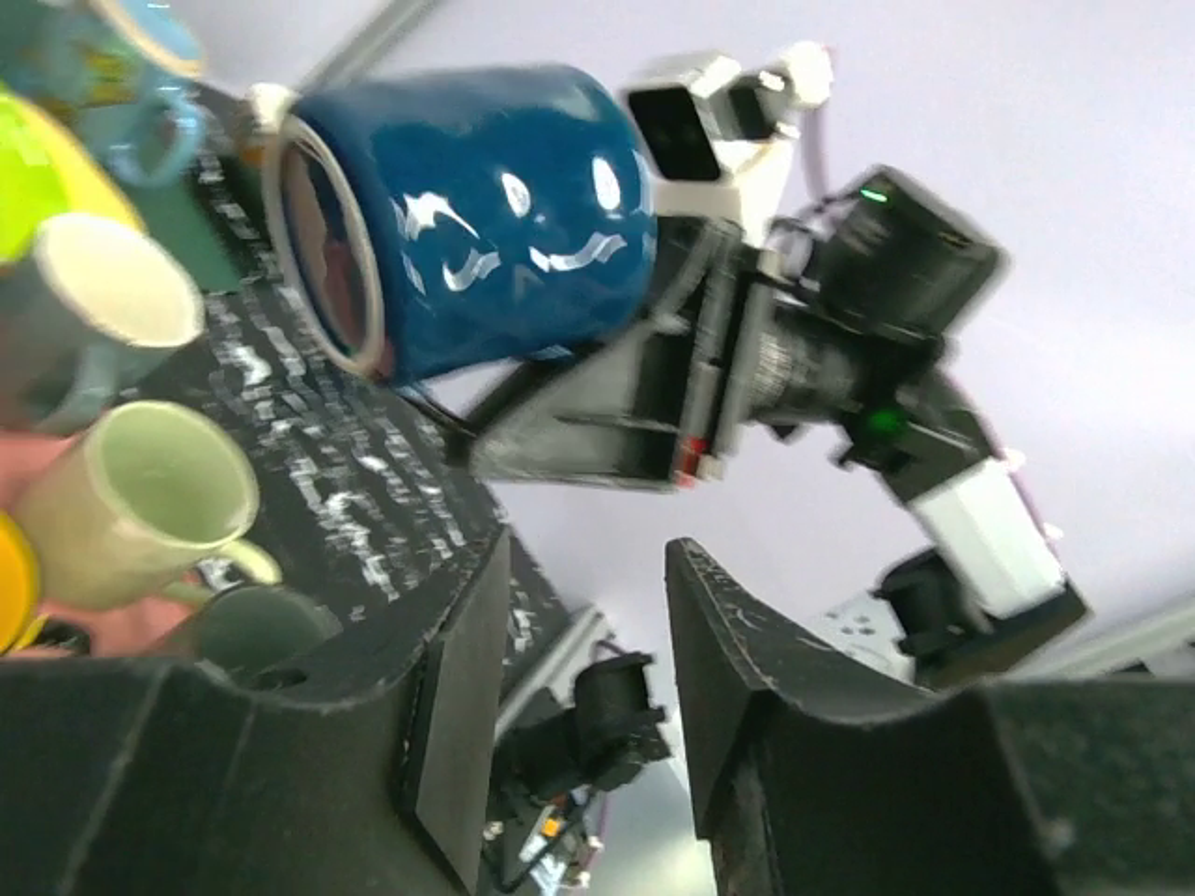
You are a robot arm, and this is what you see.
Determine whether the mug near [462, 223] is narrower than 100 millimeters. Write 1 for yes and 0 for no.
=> 1
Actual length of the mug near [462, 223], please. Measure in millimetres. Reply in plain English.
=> About 112 millimeters.
